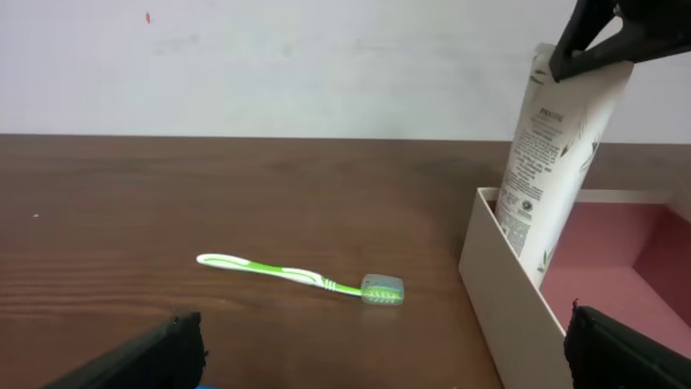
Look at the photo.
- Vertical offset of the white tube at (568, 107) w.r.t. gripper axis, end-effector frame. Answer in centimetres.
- Up by 1.8 centimeters
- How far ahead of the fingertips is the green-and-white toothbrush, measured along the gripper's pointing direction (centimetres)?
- About 17.9 centimeters
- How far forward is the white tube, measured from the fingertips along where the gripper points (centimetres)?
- About 16.2 centimeters
